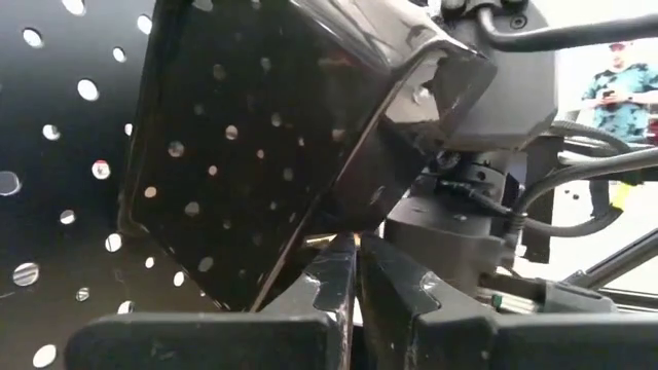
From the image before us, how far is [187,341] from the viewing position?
3.4cm

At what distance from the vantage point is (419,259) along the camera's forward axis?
16.1cm

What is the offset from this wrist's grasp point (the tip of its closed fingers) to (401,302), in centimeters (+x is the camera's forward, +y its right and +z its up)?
(-4.5, 0.3, -0.3)

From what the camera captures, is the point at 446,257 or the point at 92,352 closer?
the point at 92,352

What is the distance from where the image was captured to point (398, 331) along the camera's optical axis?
0.07 m

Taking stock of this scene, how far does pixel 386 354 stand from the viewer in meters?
0.08

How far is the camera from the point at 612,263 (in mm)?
457

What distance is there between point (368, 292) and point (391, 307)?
18 millimetres

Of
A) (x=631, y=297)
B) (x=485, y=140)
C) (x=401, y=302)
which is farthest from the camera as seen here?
(x=631, y=297)

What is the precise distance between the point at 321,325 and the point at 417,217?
144 millimetres

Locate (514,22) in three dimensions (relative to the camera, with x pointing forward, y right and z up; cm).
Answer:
(14.8, 8.2, 7.5)

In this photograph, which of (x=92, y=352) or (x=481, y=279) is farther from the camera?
(x=481, y=279)

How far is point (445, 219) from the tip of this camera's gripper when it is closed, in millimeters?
77

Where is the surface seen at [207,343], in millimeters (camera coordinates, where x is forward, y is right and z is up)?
(34, -13, -16)

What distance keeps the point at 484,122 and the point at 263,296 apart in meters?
0.12

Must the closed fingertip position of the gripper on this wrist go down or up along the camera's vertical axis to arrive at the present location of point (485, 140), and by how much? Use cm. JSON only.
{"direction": "up", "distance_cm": 4.0}

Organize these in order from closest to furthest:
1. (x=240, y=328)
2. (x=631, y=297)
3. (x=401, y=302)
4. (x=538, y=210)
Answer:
(x=240, y=328), (x=401, y=302), (x=631, y=297), (x=538, y=210)

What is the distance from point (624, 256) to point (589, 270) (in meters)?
0.05

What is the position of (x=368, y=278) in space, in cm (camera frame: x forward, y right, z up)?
(8.9, 1.0, -2.4)

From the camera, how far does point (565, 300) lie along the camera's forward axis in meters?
0.18

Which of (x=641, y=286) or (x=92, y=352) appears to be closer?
(x=92, y=352)

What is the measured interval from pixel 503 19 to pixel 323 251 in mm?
138

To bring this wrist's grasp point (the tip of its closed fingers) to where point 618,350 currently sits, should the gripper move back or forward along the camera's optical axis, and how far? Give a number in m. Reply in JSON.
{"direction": "back", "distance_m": 0.074}

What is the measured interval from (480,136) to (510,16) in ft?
0.19

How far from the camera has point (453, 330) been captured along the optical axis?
0.153 ft

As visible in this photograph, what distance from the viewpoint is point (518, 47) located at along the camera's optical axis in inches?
5.42

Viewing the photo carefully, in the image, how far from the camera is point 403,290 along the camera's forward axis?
67 mm
